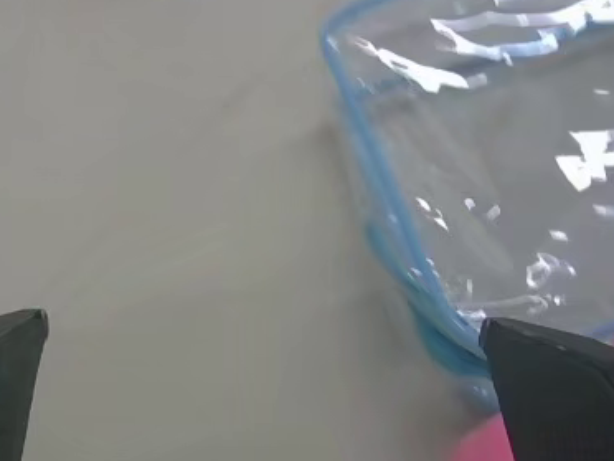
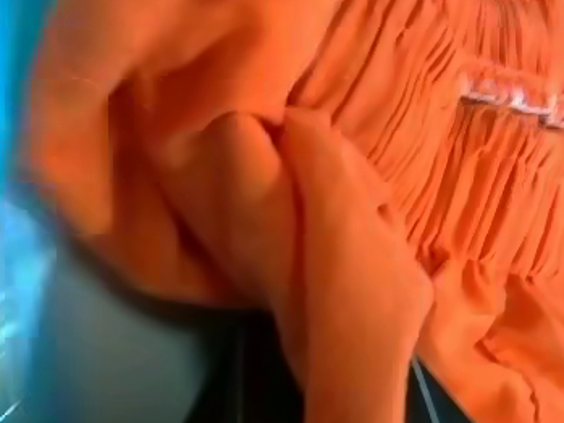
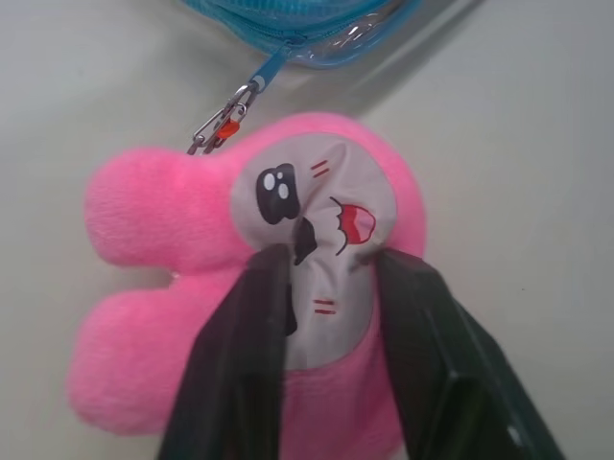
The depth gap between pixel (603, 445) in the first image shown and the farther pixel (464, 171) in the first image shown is 198mm.
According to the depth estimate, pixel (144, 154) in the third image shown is 96mm from the camera.
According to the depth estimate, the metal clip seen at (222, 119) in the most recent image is 123mm from the camera.
